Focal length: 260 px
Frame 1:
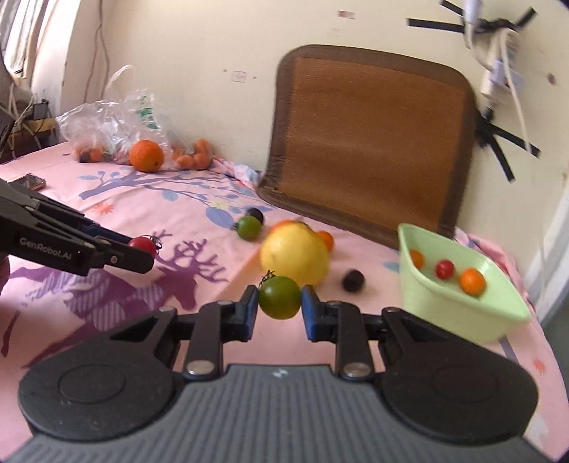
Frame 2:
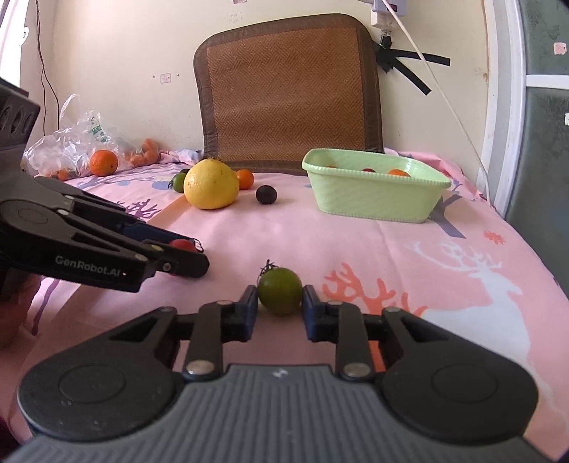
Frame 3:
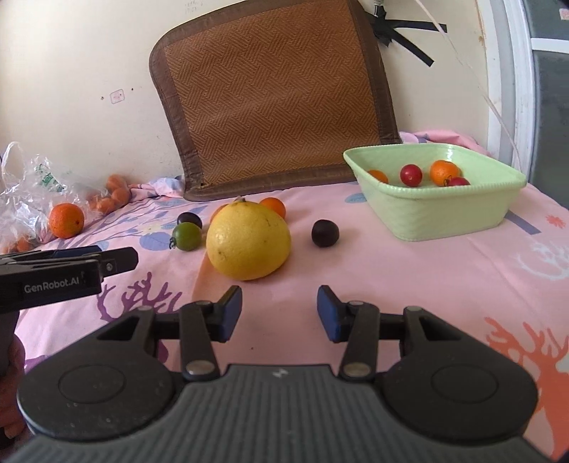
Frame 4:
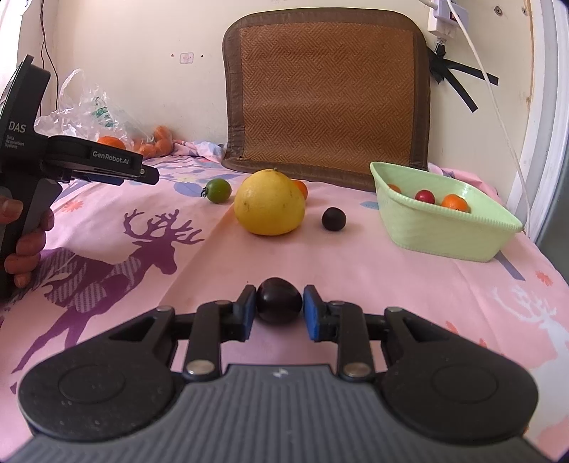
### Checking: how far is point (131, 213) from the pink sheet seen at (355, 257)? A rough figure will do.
238 millimetres.

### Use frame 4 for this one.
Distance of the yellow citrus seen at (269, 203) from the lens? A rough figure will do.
216 millimetres.

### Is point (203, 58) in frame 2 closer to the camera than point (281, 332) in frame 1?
No.

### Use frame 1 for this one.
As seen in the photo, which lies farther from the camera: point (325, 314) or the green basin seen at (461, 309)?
The green basin seen at (461, 309).

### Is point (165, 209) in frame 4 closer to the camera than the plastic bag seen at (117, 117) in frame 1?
Yes.

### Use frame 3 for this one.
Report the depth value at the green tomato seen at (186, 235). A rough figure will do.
246 millimetres.

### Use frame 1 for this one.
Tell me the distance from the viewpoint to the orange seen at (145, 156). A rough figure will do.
433 millimetres.

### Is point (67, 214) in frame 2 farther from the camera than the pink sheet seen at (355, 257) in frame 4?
No.

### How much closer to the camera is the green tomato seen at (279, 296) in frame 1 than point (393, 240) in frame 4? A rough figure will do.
113 millimetres.

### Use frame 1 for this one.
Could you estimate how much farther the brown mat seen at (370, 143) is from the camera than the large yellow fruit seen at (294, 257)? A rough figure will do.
213 millimetres.

